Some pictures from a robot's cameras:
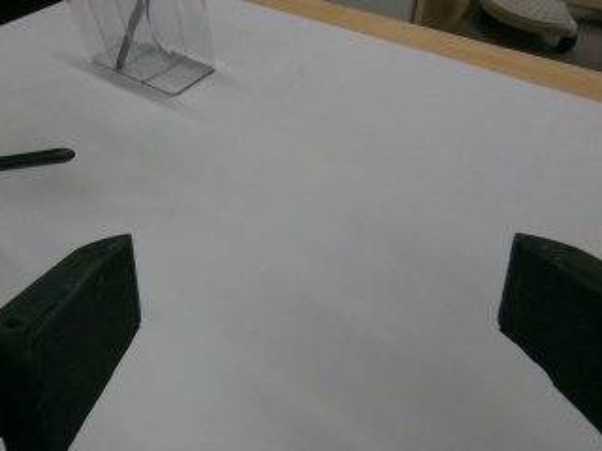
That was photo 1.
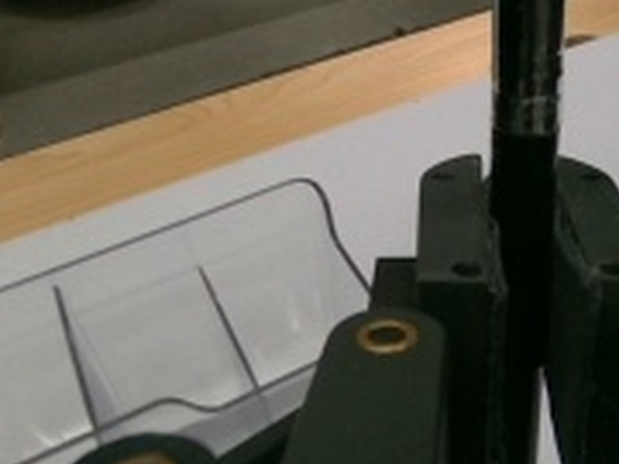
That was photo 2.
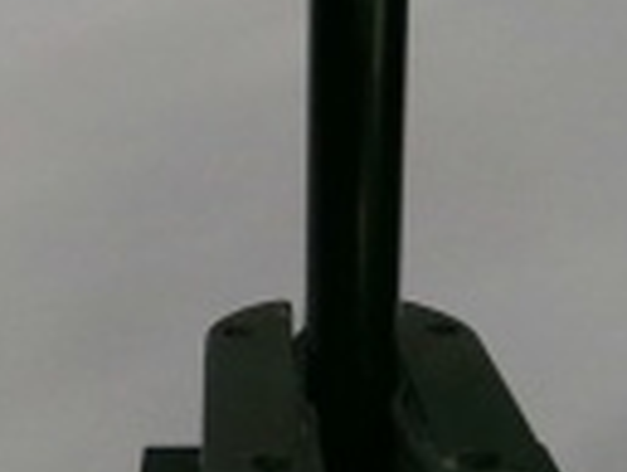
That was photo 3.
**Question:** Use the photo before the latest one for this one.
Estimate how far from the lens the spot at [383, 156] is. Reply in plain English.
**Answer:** The spot at [383, 156] appears at a camera distance of 41.0 centimeters.

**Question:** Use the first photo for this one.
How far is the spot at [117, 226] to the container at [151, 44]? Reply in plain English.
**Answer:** The direct distance between the spot at [117, 226] and the container at [151, 44] works out to 16.6 centimeters.

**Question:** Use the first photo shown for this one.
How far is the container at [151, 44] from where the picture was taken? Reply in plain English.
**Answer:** The depth of the container at [151, 44] is 33.3 centimeters.

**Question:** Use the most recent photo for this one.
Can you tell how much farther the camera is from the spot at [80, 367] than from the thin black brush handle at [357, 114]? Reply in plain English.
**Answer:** The depth of the spot at [80, 367] exceeds that of the thin black brush handle at [357, 114] by 13.7 centimeters.

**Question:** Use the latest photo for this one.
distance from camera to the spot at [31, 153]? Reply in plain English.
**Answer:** The distance from the camera to the spot at [31, 153] comes out to 25.7 centimeters.

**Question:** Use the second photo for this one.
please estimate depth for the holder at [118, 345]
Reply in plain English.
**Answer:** The holder at [118, 345] is at a depth of 24.9 centimeters.

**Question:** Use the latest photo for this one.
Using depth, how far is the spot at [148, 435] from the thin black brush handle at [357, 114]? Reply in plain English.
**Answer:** The straight-line distance between the spot at [148, 435] and the thin black brush handle at [357, 114] is 13.9 centimeters.

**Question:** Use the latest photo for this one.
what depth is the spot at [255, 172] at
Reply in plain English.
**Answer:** From where the picture was taken, the spot at [255, 172] is about 25.6 centimeters away.

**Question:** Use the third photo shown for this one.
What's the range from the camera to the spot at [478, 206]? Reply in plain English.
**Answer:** The distance from the camera to the spot at [478, 206] comes out to 25.2 centimeters.

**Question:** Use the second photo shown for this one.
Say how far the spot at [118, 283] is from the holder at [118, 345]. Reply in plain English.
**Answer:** The segment joining the spot at [118, 283] and the holder at [118, 345] has a length of 2.0 centimeters.

